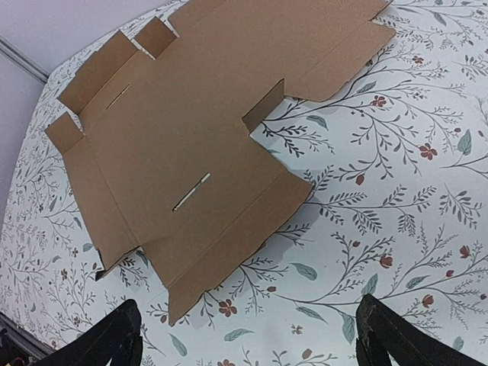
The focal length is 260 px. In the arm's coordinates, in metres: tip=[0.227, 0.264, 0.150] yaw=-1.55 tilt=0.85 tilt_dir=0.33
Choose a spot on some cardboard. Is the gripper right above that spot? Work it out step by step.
Cardboard: pixel (171, 179)
Spot straight below the gripper: (299, 292)
Gap right in the picture ~ -0.139 m
Gap up in the picture ~ 0.127 m
Picture right, in the arm's axes = (cos(yaw), sin(yaw)) = (cos(-1.55), sin(-1.55)) = (0.021, -1.000)
Picture up, in the arm's axes = (-sin(yaw), cos(yaw)) = (1.000, 0.021)
Move = gap right * picture right + gap up * picture up = -0.139 * (0.021, -1.000) + 0.127 * (1.000, 0.021) = (0.124, 0.142) m
Target = tip + move = (0.227, 0.264) + (0.124, 0.142) = (0.351, 0.406) m
Distance to move = sqrt(0.124**2 + 0.142**2) = 0.189 m
Lined up (within 0.02 m)? 0.189 >= 0.02, so no
